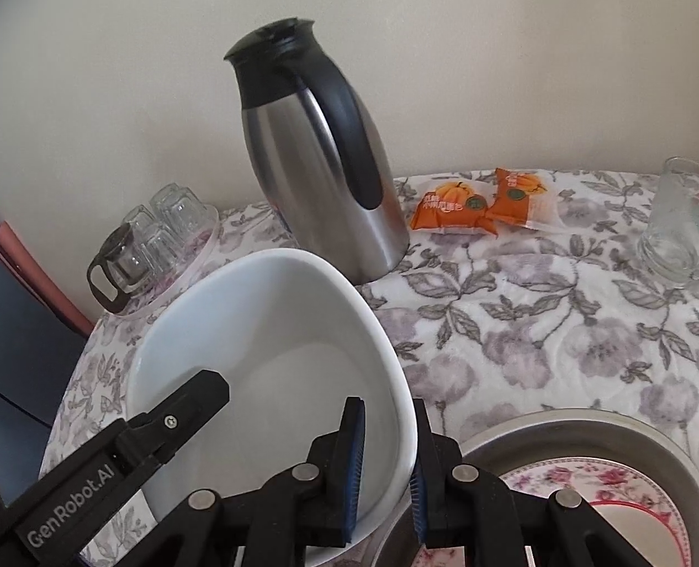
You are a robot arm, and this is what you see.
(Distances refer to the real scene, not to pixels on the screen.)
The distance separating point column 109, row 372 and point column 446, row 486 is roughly 21.6 in.
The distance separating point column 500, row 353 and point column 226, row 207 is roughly 21.9 in.
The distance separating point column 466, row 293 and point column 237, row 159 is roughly 17.6 in.
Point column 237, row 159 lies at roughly 21.3 in from the camera.
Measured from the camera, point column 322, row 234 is 12.7 in away.
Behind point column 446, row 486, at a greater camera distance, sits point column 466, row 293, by 9.3 in.
